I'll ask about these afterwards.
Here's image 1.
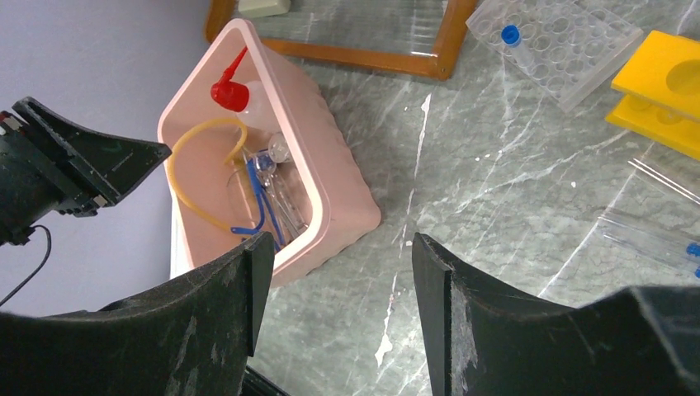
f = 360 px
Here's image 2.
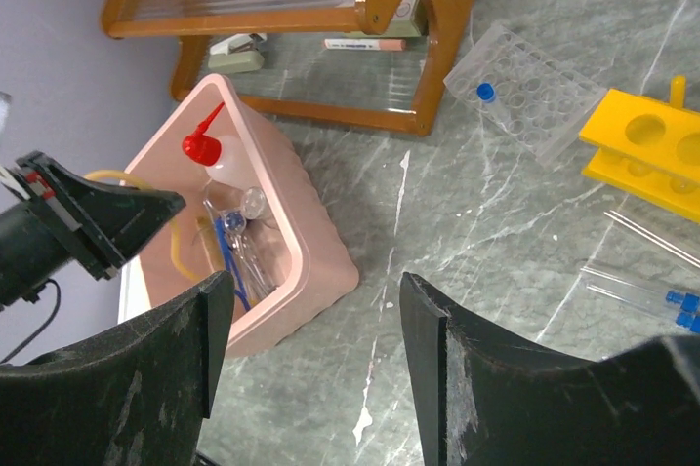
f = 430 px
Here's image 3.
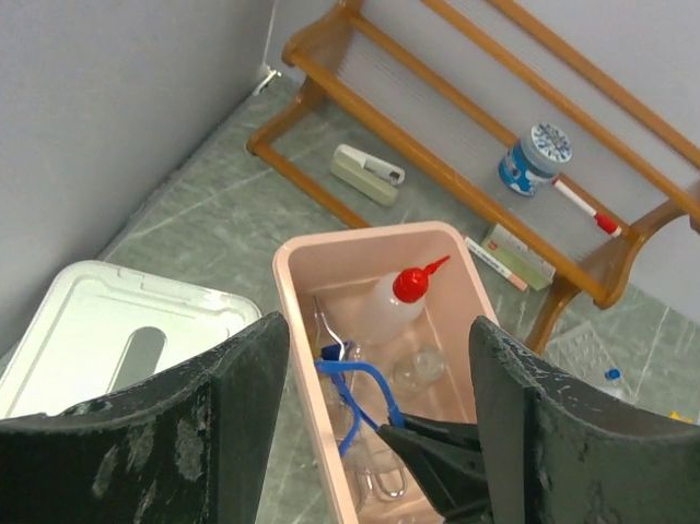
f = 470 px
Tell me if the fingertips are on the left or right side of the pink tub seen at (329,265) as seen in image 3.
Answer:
right
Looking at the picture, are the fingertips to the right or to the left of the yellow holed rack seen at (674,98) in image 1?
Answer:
left
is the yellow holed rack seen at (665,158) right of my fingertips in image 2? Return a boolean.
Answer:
true
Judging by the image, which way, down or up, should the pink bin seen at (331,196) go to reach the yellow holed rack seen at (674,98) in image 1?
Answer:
up
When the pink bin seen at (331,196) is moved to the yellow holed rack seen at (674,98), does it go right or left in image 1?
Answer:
right
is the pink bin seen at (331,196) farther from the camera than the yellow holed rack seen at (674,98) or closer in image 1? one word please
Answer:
farther
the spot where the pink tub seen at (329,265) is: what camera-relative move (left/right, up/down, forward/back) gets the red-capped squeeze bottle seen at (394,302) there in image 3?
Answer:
70 mm to the left, 41 mm up and 3 mm forward
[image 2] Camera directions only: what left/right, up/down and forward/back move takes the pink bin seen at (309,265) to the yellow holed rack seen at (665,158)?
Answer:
238 mm to the right, 77 mm up and 88 mm back
